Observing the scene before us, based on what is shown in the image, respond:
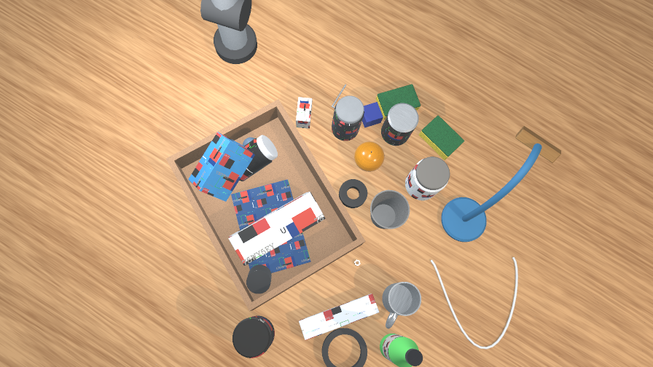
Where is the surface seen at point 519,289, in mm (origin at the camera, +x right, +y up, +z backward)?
(465, -256, -1184)

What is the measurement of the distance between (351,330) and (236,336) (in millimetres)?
273

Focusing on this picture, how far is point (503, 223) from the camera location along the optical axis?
1.220 metres

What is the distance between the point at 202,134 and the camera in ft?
4.054

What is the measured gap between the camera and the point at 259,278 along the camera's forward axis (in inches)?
43.17

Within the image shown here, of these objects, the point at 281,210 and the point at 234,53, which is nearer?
the point at 281,210

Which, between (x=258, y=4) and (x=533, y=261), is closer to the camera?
(x=533, y=261)

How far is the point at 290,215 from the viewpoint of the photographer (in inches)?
44.04

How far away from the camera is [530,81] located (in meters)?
1.316

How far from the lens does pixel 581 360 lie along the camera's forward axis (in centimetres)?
115.2

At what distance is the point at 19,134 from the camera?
3.977 feet

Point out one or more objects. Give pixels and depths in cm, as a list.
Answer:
- block (372, 115): 122.7 cm
- mug (401, 301): 116.0 cm
- box (338, 316): 111.3 cm

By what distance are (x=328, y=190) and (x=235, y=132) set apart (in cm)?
26.9

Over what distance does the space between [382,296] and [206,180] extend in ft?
1.604

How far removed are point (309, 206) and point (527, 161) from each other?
473 millimetres

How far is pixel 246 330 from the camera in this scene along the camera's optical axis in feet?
3.254

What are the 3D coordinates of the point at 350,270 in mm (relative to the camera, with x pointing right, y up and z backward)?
(57, -208, -1174)

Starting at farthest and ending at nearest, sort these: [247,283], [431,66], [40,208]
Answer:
[431,66]
[40,208]
[247,283]
